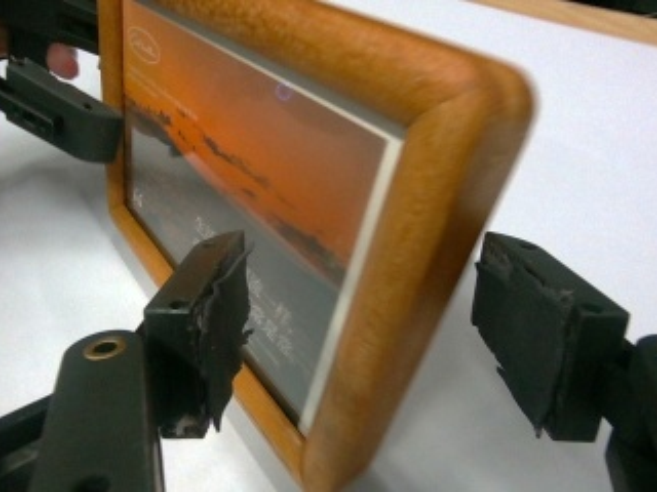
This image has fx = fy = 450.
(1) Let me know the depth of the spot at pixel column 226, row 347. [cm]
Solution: I'd say 7.8 cm.
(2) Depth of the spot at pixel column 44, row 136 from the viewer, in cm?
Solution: 16.3 cm from the camera.
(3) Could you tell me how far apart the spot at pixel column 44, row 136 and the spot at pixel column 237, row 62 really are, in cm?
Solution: About 10.7 cm.
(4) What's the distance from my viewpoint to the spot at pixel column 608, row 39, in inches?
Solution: Roughly 12.1 in from the viewpoint.
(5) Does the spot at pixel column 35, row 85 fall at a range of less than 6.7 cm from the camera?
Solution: No
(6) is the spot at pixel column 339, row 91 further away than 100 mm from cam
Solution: No
